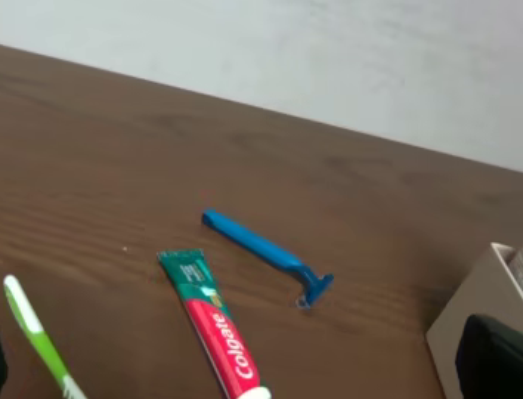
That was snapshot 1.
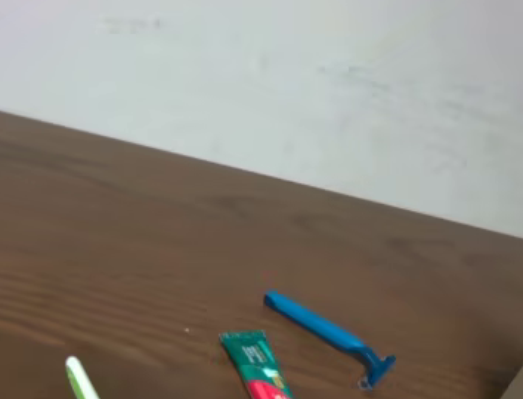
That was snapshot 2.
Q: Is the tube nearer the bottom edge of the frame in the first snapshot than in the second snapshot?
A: No
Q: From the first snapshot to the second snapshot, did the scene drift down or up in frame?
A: Down
